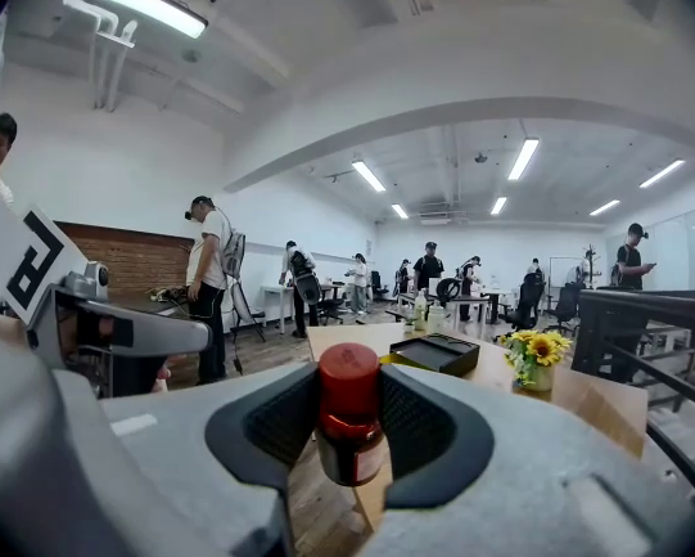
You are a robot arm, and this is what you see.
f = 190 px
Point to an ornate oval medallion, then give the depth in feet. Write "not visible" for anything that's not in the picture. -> not visible
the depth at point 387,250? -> approximately 21.3 feet
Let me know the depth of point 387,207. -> approximately 19.4 feet
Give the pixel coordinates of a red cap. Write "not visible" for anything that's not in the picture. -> 350,408
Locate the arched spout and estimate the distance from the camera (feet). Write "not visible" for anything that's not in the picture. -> not visible
